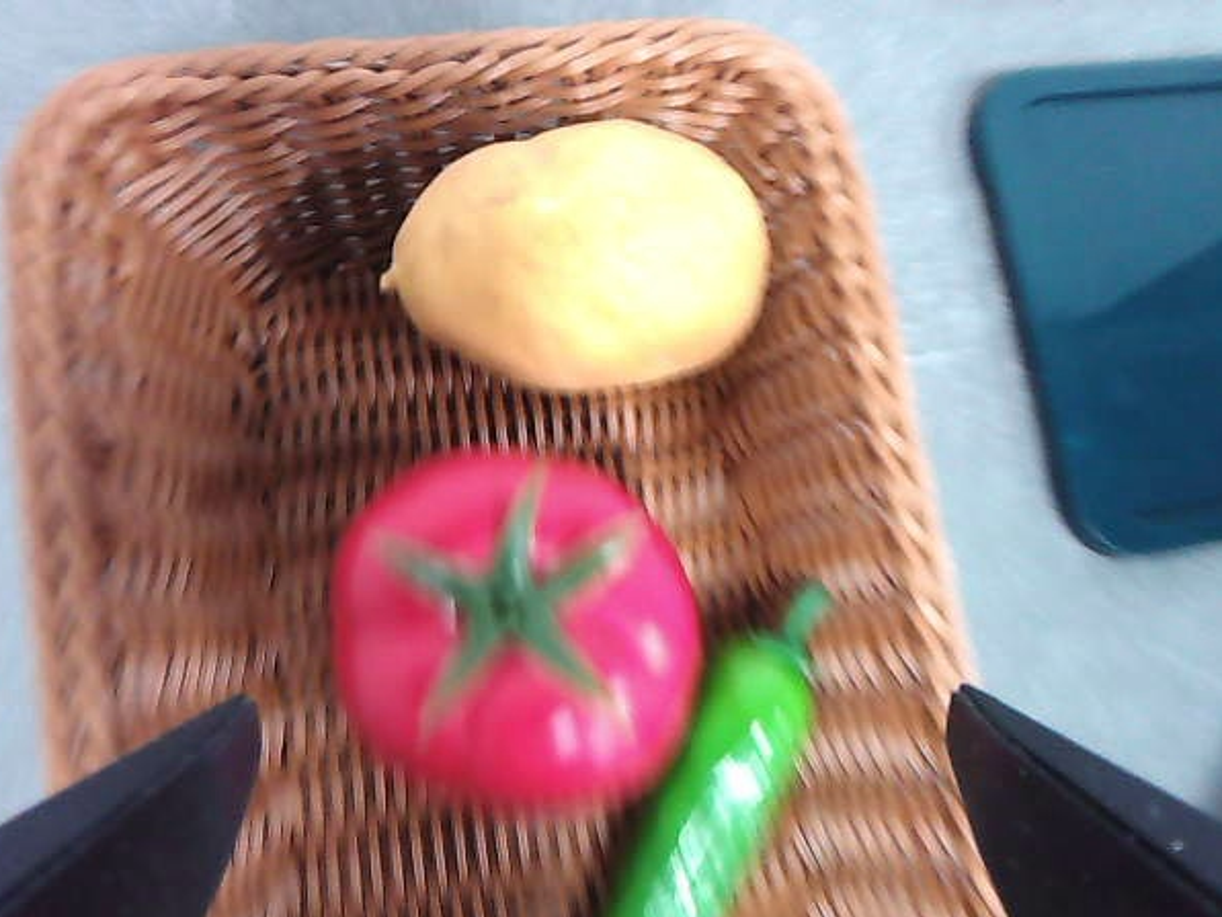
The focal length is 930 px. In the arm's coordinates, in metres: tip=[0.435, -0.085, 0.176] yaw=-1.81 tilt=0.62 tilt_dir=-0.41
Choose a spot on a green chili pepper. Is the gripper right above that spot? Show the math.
Green chili pepper: pixel (716, 811)
Where the gripper would land: (574, 723)
Offset right in the image ≈ 0.038 m
Offset up in the image ≈ -0.021 m
Image right, in the arm's axes = (cos(yaw), sin(yaw)) = (cos(-1.81), sin(-1.81)) = (-0.237, -0.972)
Image up, in the arm's axes = (-sin(yaw), cos(yaw)) = (0.972, -0.237)
Move = offset right × image right + offset up × image up = 0.038 × (-0.237, -0.972) + (-0.021) × (0.972, -0.237) = (-0.029, -0.032) m
Goal = tip + move = (0.435, -0.085) + (-0.029, -0.032) = (0.406, -0.117) m
Length of the move = √((-0.029)² + (-0.032)²) = 0.043 m
Lined up (within 0.02 m)? 0.043 ≥ 0.02, so no
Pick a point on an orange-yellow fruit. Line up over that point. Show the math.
Orange-yellow fruit: pixel (583, 251)
Where the gripper would land: (574, 723)
Offset right in the image ≈ 0.002 m
Offset up in the image ≈ 0.103 m
Image right, in the arm's axes = (cos(yaw), sin(yaw)) = (cos(-1.81), sin(-1.81)) = (-0.237, -0.972)
Image up, in the arm's axes = (-sin(yaw), cos(yaw)) = (0.972, -0.237)
Move = offset right × image right + offset up × image up = 0.002 × (-0.237, -0.972) + 0.103 × (0.972, -0.237) = (0.100, -0.026) m
Goal = tip + move = (0.435, -0.085) + (0.100, -0.026) = (0.535, -0.111) m
Length of the move = √(0.100² + (-0.026)²) = 0.103 m
Lined up before the move (within 0.02 m)? 0.103 ≥ 0.02, so no
